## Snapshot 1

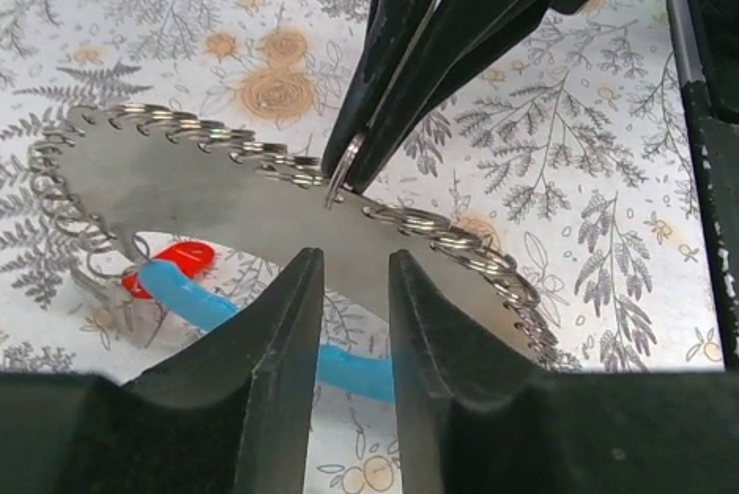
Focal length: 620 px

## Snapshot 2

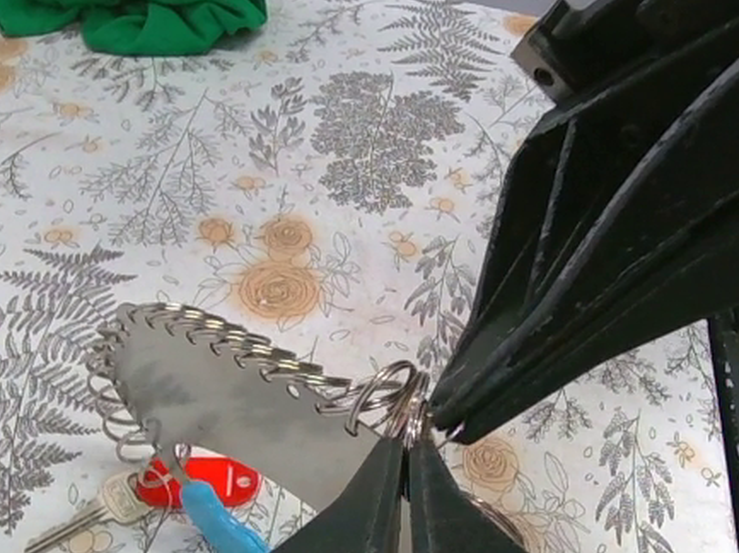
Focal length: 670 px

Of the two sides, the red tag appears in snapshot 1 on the left.
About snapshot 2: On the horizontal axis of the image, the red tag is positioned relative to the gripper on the left.
